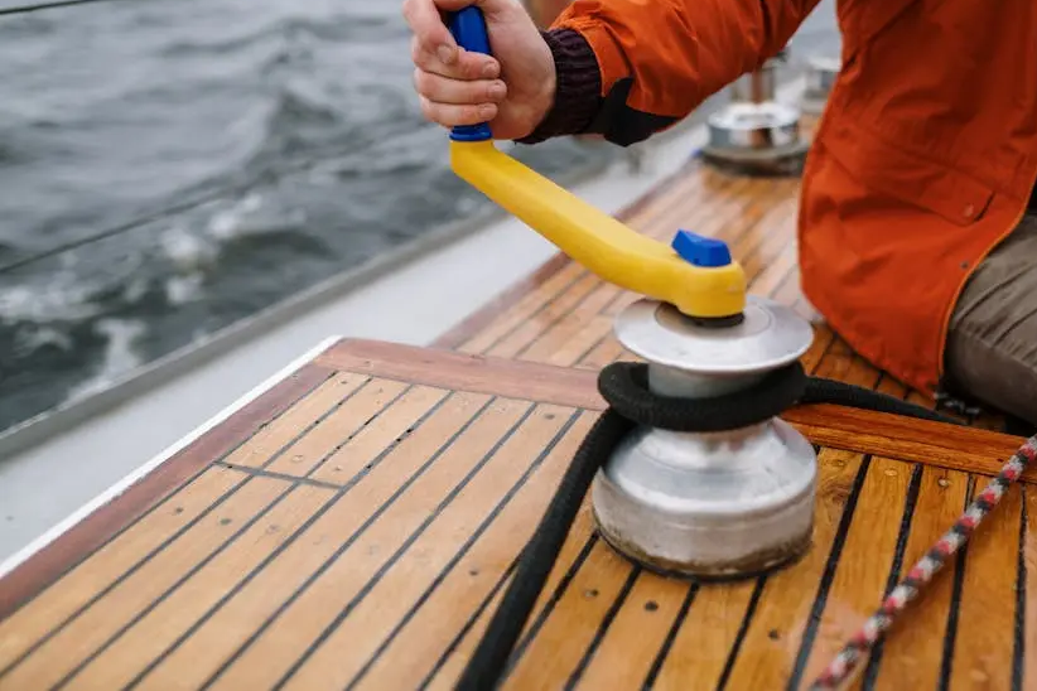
1. nearer the camera? the silver winch drum at x=710, y=470 or the dark cuff of sleeve
Answer in a sentence.
Comparing how far the silver winch drum at x=710, y=470 and the dark cuff of sleeve are from the camera, the nearer is the silver winch drum.
2. Need the silver winch drum at x=710, y=470's length. Round it. Answer in a sentence.
In real life, the silver winch drum at x=710, y=470 is about 0.18m long.
3. Looking at the silver winch drum at x=710, y=470, how wide is it? Round it. Answer in a sentence.
The true width of the silver winch drum at x=710, y=470 is 0.13m.
4. Measure longest side of the yellow winch handle. Round it. Answer in a sentence.
Judging from the image, the yellow winch handle is about 0.26m long.
